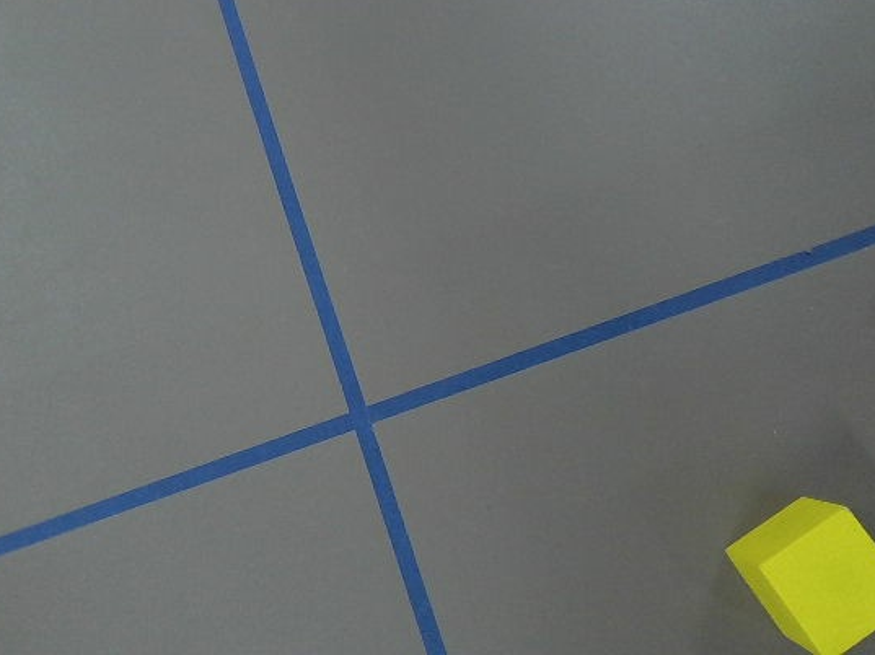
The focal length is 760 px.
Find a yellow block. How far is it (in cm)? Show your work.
Location: (822, 577)
Edge pixels: (770, 612), (871, 538)
Apparent size = sqrt((871 - 770)^2 + (612 - 538)^2) = 125 px
Real size: about 6.0 cm
Distance from the camera = focal length * real size / apparent size = 760 * 6.0 / 125 = 36.5 cm
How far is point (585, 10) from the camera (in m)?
0.47
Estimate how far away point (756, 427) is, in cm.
41.0
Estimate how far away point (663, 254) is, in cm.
43.3
